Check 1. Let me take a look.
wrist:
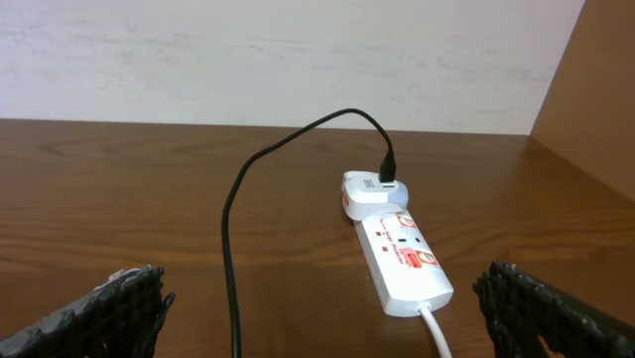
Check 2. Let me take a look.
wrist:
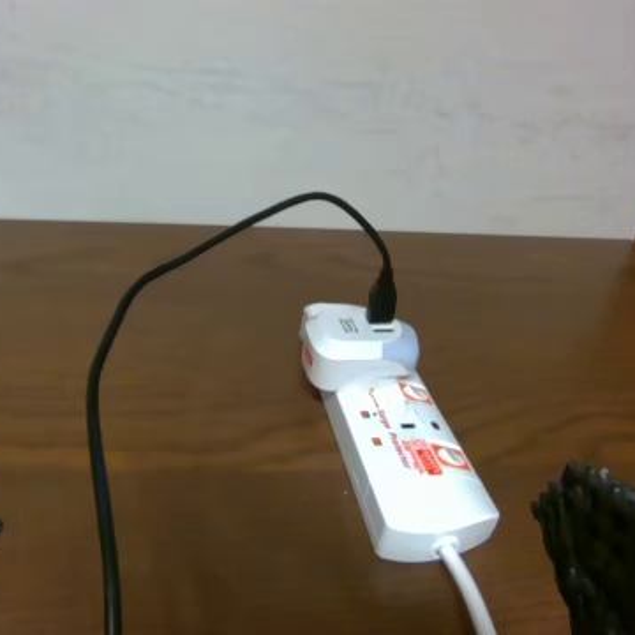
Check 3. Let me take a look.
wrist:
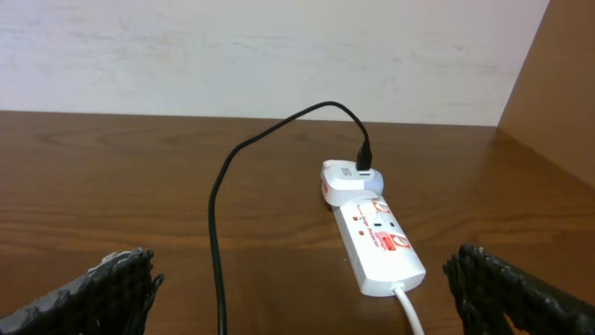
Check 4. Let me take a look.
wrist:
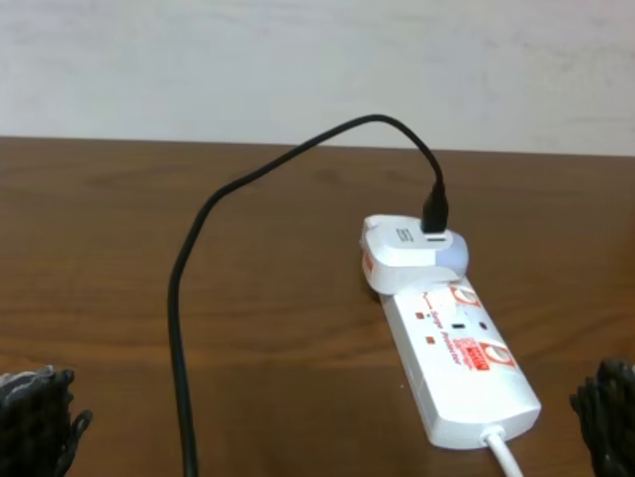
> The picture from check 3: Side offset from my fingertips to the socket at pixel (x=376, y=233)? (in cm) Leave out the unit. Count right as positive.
8
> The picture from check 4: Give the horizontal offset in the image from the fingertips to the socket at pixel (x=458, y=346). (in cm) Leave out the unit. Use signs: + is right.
8
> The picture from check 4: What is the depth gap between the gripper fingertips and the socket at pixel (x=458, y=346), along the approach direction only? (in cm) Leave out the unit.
18
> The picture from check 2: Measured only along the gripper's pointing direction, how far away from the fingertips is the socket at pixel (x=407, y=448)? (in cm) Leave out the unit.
18
